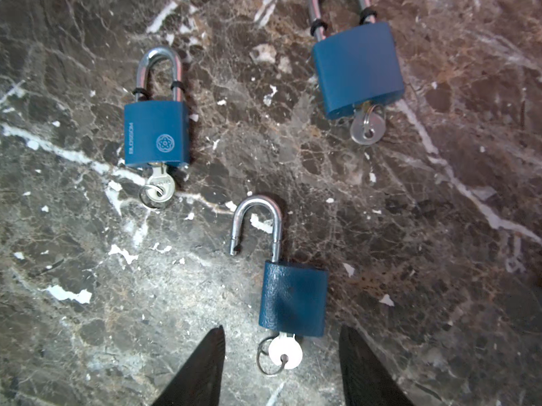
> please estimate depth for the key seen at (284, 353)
About 13.1 centimeters.
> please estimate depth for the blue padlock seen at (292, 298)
About 12.5 centimeters.
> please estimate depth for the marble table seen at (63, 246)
About 15.5 centimeters.
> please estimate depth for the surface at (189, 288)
About 14.5 centimeters.
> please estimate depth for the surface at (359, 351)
About 7.5 centimeters.
